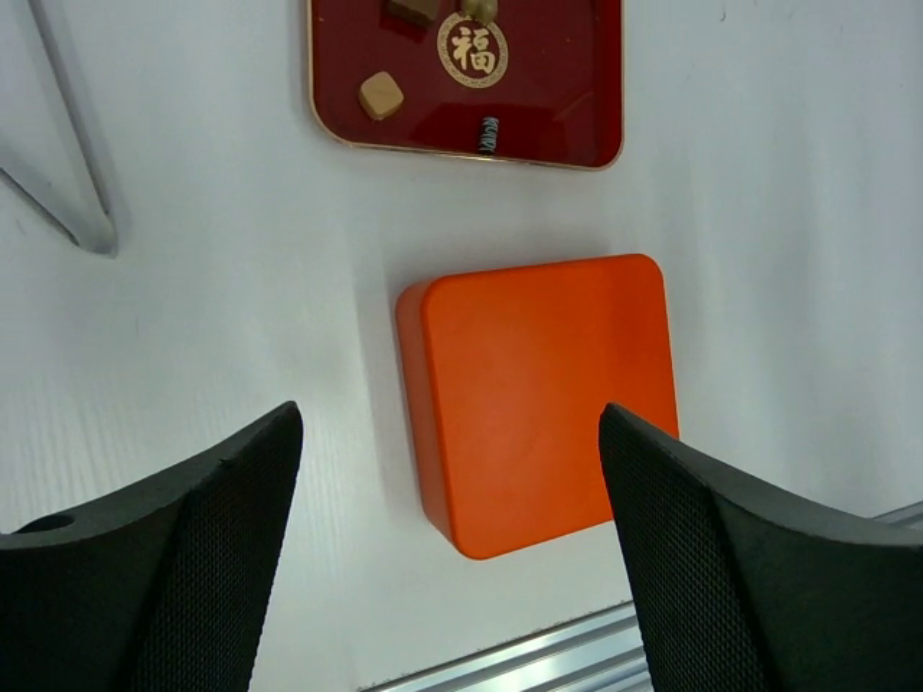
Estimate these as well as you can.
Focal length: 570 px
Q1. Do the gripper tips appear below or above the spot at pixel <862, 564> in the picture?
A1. In the picture, the gripper tips are above the spot at pixel <862, 564>.

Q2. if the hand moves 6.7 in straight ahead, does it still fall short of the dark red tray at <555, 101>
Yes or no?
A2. Yes.

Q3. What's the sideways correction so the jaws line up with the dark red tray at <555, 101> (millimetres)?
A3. Roughly 78 mm right.

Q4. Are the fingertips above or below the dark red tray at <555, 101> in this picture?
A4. In the picture, the fingertips are below the dark red tray at <555, 101>.

